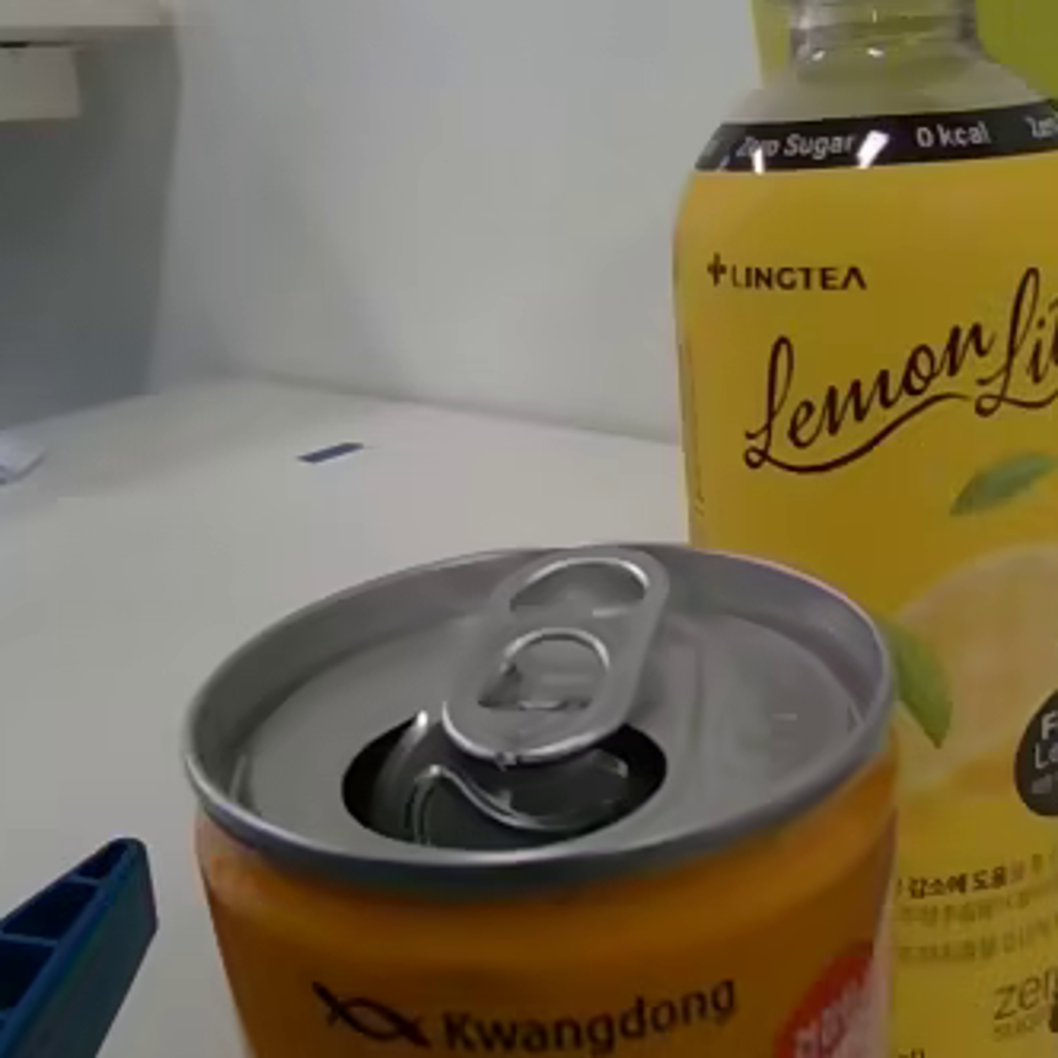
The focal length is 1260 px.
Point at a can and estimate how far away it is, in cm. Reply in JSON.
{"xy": [572, 1040], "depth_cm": 7.2}
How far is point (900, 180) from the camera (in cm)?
15.5
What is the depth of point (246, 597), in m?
0.484
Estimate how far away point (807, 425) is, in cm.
16.3
